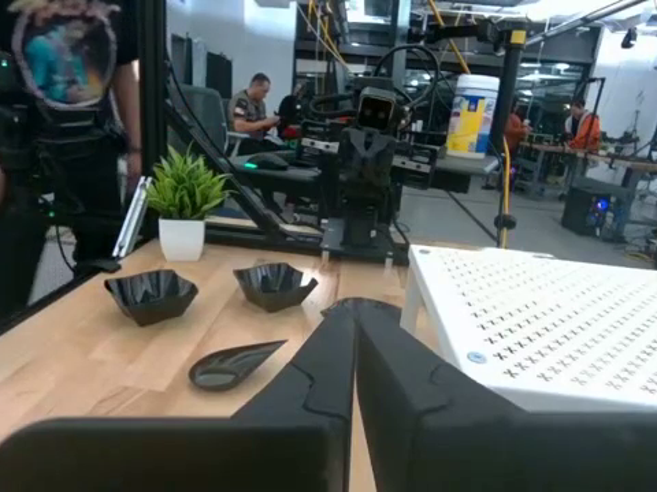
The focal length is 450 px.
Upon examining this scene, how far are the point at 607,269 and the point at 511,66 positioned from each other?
1.151 metres

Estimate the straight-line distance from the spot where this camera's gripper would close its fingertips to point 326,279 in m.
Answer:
0.551

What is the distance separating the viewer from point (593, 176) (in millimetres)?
5061

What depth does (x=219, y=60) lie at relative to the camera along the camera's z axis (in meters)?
4.874

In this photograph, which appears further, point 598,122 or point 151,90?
point 598,122

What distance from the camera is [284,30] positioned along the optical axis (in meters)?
4.781

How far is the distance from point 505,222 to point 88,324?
1.144 metres

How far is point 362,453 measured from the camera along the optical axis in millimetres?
332

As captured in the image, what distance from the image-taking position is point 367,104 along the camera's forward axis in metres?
0.601

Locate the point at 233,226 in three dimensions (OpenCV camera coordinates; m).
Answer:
(-0.175, -0.036, 0.807)

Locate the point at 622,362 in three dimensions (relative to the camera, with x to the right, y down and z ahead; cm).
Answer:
(15.0, 6.0, 23.0)

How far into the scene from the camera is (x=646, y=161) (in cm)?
446.8

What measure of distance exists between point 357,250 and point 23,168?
586 millimetres

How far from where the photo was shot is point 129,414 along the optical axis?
0.344 metres

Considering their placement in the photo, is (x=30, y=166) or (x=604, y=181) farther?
(x=604, y=181)

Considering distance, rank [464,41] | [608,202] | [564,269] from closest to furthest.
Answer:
[564,269], [464,41], [608,202]

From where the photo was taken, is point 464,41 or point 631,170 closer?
point 464,41

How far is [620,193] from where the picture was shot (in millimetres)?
4550

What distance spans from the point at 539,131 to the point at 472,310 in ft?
19.209

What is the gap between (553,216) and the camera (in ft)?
17.349

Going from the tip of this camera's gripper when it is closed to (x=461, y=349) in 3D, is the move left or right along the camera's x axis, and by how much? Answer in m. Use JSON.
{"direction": "right", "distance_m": 0.060}

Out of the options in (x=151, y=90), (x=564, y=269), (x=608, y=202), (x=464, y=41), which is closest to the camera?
(x=564, y=269)

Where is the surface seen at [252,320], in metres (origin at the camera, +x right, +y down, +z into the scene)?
(-0.089, 0.087, 0.514)

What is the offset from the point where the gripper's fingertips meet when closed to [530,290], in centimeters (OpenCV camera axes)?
(13.5, 1.2, 20.7)

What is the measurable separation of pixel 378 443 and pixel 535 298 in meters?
0.256

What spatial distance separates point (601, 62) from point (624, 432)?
6141 mm

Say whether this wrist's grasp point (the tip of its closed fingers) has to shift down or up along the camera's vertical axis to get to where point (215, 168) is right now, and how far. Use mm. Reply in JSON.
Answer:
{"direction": "up", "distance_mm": 146}
